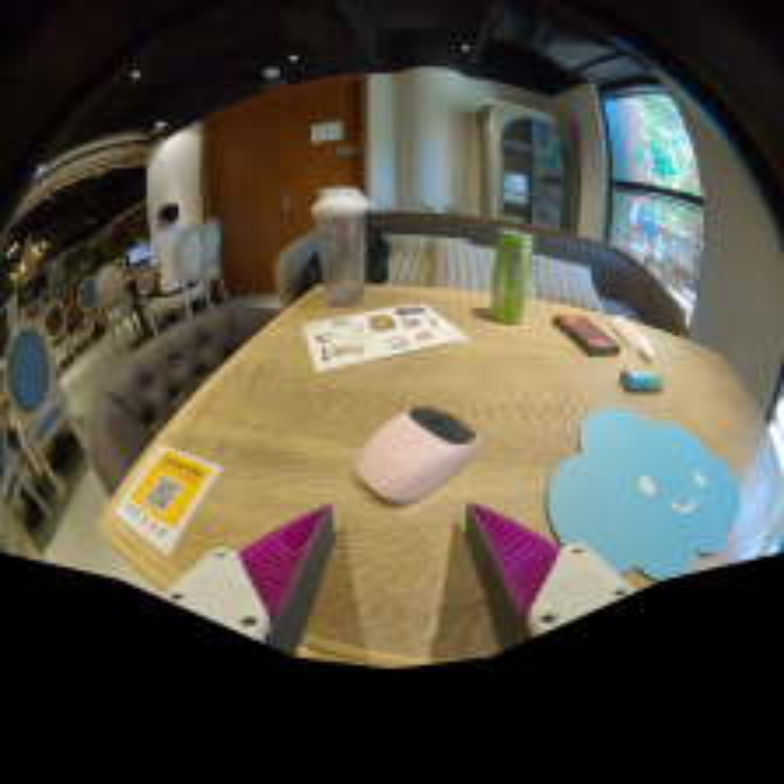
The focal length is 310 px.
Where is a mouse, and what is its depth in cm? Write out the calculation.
Location: (418, 449)
Edge pixels: (388, 425), (442, 479)
Span in pixels = sqrt((442 - 388)**2 + (479 - 425)**2) = 76 px
Physical span ~ 5.9 cm
Distance from the camera = focal length * physical span / span in pixels = 310 * 5.9 / 76 = 24.1 cm
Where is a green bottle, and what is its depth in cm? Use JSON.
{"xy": [516, 250], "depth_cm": 40.2}
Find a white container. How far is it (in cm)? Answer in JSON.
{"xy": [337, 215], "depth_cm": 43.1}
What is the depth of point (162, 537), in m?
0.174
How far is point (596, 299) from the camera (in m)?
1.052
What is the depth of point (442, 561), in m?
0.177
